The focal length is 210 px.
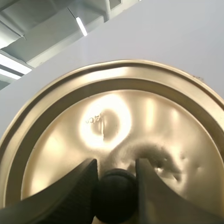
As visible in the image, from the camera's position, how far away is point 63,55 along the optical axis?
0.280m

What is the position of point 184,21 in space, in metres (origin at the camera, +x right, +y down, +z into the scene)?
(0.093, -0.115, 0.260)

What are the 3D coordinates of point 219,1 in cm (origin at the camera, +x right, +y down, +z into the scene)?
(14.0, -14.6, 26.1)

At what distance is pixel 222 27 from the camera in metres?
0.251

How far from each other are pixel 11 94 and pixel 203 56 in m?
0.241

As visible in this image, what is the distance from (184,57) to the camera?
0.820 ft

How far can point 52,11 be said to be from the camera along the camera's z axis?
94.9cm

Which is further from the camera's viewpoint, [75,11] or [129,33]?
[75,11]

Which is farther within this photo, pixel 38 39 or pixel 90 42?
pixel 38 39

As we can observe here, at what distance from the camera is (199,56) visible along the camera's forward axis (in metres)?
0.246

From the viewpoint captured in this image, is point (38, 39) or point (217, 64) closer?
point (217, 64)

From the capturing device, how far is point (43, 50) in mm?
1057

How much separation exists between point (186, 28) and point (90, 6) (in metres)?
0.795

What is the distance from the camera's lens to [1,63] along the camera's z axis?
2.769 ft

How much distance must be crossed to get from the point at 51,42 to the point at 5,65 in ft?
0.866

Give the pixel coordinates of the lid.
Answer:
(179, 127)

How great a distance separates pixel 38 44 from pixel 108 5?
371 mm
